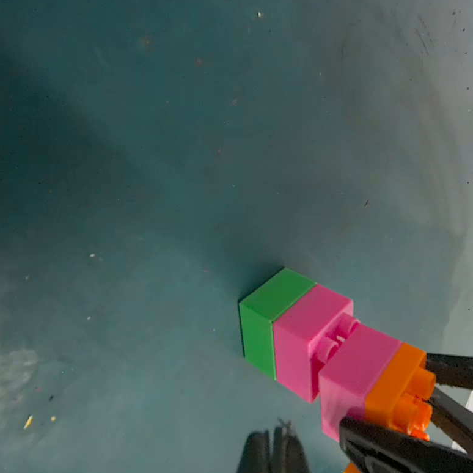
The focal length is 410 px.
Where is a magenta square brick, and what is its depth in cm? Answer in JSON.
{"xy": [312, 320], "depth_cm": 16.4}
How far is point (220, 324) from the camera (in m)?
0.171
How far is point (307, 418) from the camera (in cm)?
25.9
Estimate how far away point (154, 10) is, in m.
0.114
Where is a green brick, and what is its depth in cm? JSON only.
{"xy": [288, 285], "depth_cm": 18.3}
